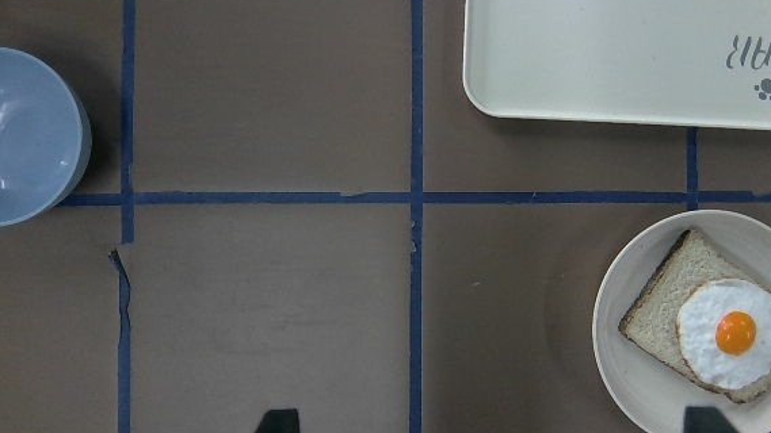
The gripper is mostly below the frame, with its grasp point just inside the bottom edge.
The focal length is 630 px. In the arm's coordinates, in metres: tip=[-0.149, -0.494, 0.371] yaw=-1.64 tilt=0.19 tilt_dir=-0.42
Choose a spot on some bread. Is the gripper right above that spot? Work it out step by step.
Bread: pixel (694, 264)
Spot straight below the gripper: (427, 296)
Error right in the image ~ 0.222 m
Error up in the image ~ 0.022 m
Image right, in the arm's axes = (cos(yaw), sin(yaw)) = (cos(-1.64), sin(-1.64)) = (-0.069, -0.998)
Image up, in the arm's axes = (-sin(yaw), cos(yaw)) = (0.998, -0.069)
Move = error right * image right + error up * image up = 0.222 * (-0.069, -0.998) + 0.022 * (0.998, -0.069) = (0.007, -0.223) m
Goal = tip + move = (-0.149, -0.494) + (0.007, -0.223) = (-0.142, -0.717) m
Length of the move = sqrt(0.007**2 + (-0.223)**2) = 0.223 m
Lined up (within 0.02 m)? 0.223 >= 0.02, so no
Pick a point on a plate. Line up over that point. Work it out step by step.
Plate: pixel (652, 394)
Spot straight below the gripper: (427, 296)
Error right in the image ~ 0.187 m
Error up in the image ~ -0.087 m
Image right, in the arm's axes = (cos(yaw), sin(yaw)) = (cos(-1.64), sin(-1.64)) = (-0.069, -0.998)
Image up, in the arm's axes = (-sin(yaw), cos(yaw)) = (0.998, -0.069)
Move = error right * image right + error up * image up = 0.187 * (-0.069, -0.998) + (-0.087) * (0.998, -0.069) = (-0.100, -0.181) m
Goal = tip + move = (-0.149, -0.494) + (-0.100, -0.181) = (-0.249, -0.675) m
Length of the move = sqrt((-0.100)**2 + (-0.181)**2) = 0.207 m
Lined up before the move (within 0.02 m)? 0.207 >= 0.02, so no
